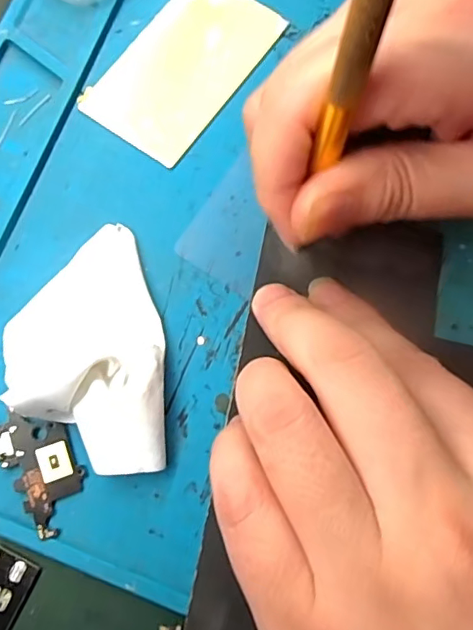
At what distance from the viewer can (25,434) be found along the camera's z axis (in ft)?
0.54

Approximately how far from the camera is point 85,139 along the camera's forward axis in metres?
0.20

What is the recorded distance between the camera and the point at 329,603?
116mm

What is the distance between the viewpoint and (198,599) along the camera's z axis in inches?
6.25

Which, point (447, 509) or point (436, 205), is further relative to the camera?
point (436, 205)

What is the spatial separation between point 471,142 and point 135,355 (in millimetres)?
112

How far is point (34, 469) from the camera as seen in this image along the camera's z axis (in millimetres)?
163

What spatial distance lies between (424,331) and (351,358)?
0.07 m

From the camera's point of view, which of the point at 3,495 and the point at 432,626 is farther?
the point at 3,495

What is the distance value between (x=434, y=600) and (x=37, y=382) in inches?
4.49

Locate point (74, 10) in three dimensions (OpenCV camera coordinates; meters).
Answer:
(-0.066, -0.122, 0.208)

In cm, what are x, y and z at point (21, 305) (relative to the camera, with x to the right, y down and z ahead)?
(-7.5, -0.3, 17.6)

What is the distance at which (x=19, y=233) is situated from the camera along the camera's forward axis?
0.610 ft

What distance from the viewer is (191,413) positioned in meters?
0.17

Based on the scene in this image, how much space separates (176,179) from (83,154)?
37 mm

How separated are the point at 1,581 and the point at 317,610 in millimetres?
99

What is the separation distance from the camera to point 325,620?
4.54 inches

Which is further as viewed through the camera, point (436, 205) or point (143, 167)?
point (143, 167)

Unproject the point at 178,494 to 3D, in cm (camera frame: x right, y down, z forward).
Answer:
(-2.0, 5.7, 16.7)

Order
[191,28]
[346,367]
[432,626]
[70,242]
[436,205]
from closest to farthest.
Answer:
1. [432,626]
2. [346,367]
3. [436,205]
4. [70,242]
5. [191,28]

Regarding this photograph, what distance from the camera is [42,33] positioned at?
0.20 metres

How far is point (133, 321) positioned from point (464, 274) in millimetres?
115

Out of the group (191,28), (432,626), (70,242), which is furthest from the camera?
(191,28)
